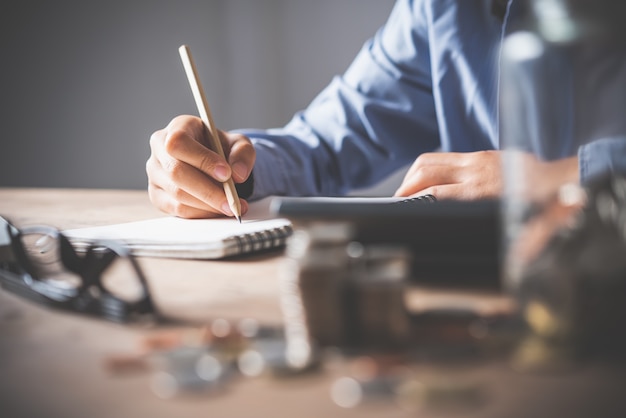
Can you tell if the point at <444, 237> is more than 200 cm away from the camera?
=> no
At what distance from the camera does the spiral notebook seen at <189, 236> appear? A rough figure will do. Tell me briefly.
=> About 96 cm.
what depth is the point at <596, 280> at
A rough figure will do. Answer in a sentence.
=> It's 68 cm away.
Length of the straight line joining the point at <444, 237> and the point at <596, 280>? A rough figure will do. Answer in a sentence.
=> It comes to 15 cm.
